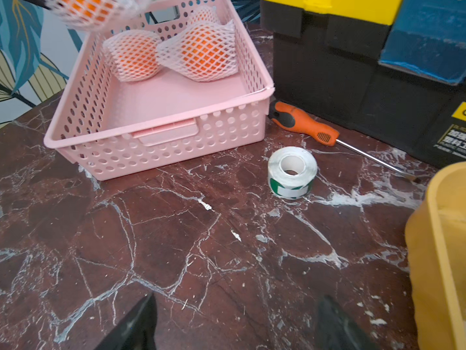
**Where, left or right, would the pink perforated basket at pixel <123, 128> be in a top-bottom flipped copy of the picture?**
left

**To get rid of the part of the pink perforated basket at pixel <123, 128> with a single half-width crop, which side should I cut away, right or left?**
left

